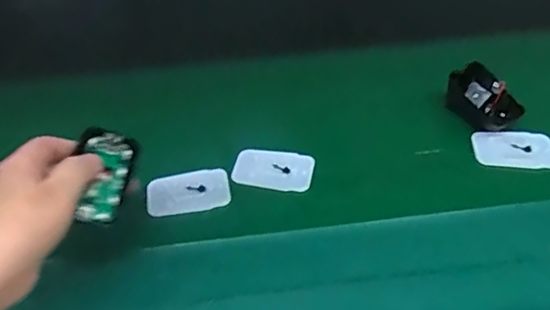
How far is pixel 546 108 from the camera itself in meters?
0.599

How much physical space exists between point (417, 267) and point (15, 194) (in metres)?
0.271

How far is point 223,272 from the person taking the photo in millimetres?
377

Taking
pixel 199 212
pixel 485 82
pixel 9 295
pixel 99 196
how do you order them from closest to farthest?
pixel 9 295 → pixel 99 196 → pixel 199 212 → pixel 485 82

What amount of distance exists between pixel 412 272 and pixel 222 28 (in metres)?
0.691

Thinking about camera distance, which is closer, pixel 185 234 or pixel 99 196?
pixel 99 196

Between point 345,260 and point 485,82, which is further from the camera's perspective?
point 485,82

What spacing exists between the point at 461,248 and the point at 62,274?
296 mm

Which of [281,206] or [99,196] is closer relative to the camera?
[99,196]

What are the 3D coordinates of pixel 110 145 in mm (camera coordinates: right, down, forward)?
(-118, -7, 367)

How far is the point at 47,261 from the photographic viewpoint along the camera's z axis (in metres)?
0.384

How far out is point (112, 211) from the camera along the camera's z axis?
0.351 meters

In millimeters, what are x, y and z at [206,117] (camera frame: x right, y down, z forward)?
(-82, -45, 610)

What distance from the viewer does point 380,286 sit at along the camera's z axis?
36.4cm

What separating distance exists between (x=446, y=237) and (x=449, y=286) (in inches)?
1.58

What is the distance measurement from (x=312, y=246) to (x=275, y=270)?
0.034m

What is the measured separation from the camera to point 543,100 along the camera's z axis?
59.8cm

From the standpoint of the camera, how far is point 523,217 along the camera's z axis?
393 millimetres

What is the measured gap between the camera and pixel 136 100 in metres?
0.662

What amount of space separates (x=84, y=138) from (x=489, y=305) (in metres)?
0.303

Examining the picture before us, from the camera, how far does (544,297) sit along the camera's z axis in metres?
0.350

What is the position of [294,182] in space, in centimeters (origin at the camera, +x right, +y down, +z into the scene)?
(1.7, 2.4, 44.7)

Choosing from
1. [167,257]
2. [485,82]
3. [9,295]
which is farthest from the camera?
[485,82]
